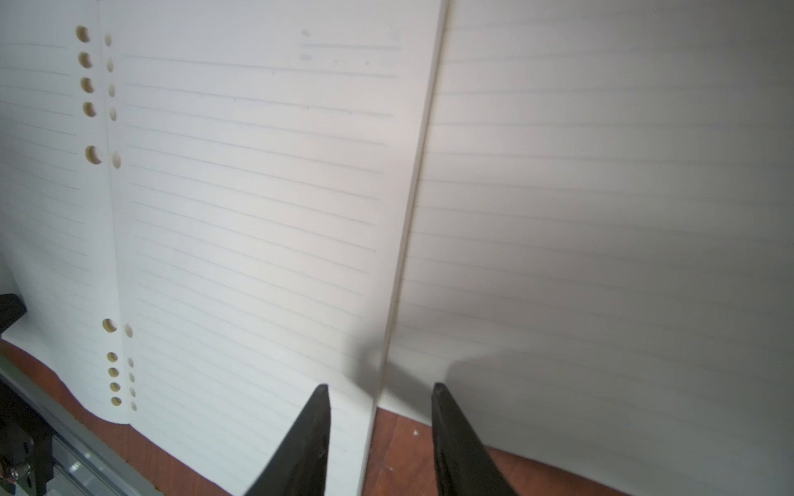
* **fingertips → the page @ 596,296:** 71mm
